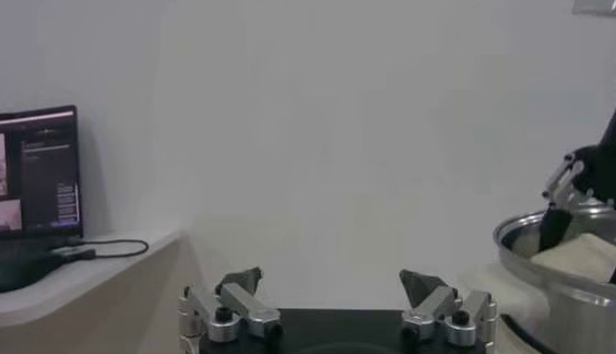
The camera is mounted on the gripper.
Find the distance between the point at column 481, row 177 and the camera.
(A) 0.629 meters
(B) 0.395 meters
(A)
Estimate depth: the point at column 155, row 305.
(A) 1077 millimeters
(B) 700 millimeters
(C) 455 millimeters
(B)
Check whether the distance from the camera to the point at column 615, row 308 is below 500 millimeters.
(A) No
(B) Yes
(B)
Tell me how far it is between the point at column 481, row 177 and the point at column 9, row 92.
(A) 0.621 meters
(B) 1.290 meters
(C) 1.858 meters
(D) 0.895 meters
(D)
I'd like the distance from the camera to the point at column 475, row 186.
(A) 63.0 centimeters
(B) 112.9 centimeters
(A)
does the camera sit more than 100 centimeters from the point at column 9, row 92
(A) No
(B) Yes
(A)
